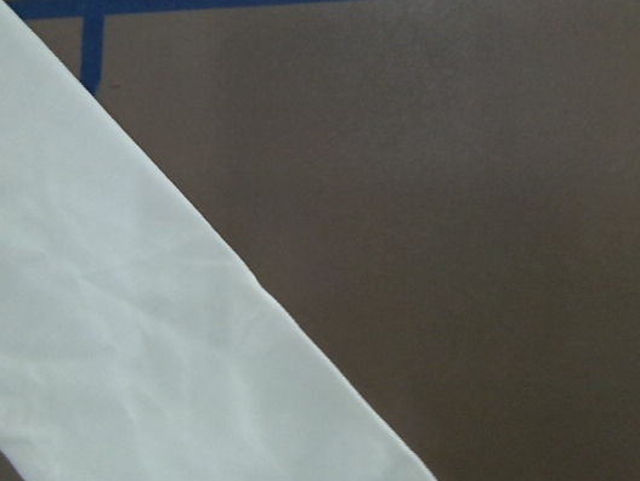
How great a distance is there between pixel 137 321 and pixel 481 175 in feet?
0.497

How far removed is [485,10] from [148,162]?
0.152m

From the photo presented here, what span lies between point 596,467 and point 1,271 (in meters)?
0.252

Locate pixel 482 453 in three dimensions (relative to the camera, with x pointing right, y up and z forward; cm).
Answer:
(6.2, -8.1, 21.2)

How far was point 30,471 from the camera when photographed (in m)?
0.229

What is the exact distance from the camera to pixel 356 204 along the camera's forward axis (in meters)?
0.228

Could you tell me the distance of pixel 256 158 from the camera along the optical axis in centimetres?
23.4

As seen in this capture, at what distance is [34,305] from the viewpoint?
0.775 feet

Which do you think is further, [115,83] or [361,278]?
[115,83]

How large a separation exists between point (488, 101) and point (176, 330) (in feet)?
0.513

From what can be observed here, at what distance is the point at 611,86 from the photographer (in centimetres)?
22.2

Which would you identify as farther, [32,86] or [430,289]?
[32,86]

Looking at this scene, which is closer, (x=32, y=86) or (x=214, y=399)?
(x=214, y=399)

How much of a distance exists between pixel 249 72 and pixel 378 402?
14.6 centimetres

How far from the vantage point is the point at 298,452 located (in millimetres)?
218

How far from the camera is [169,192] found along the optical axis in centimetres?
23.6

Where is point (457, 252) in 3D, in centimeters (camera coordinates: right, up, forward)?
(5.4, -0.5, 22.2)

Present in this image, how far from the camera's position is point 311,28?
0.779 ft

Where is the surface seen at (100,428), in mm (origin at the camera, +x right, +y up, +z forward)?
(-90, -77, 227)

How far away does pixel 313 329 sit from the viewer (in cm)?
22.4

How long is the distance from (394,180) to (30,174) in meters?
0.157
